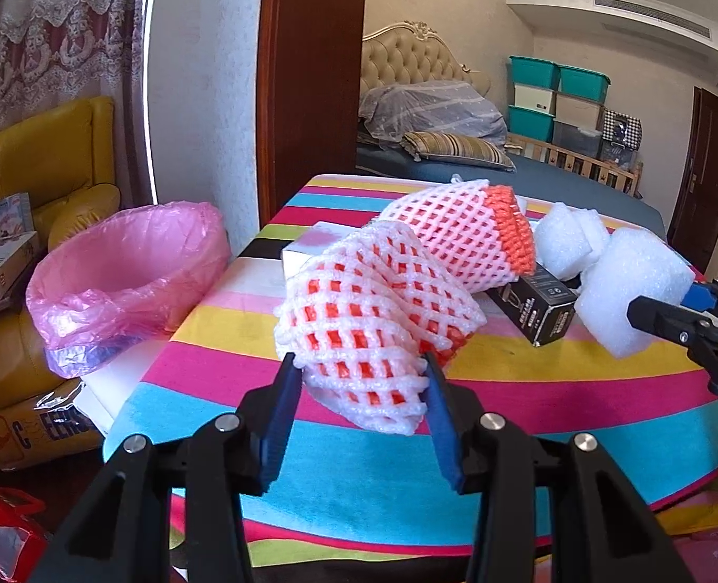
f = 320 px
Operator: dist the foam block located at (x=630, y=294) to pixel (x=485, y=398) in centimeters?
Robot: That's roughly 11.0 centimetres.
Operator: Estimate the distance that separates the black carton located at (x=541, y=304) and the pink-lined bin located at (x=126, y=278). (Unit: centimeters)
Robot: It's about 48.1 centimetres.
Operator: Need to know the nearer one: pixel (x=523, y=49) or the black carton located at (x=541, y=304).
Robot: That would be the black carton located at (x=541, y=304).
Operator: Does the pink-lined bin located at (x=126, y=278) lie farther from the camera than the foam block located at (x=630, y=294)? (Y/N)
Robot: Y
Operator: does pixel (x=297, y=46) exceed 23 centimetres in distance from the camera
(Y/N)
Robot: Y
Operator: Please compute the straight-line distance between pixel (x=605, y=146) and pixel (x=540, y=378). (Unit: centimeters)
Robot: Approximately 359.3 centimetres.
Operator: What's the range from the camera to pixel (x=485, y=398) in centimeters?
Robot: About 18.3 centimetres from the camera.
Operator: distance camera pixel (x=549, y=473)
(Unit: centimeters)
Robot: Estimated at 6.3 centimetres.
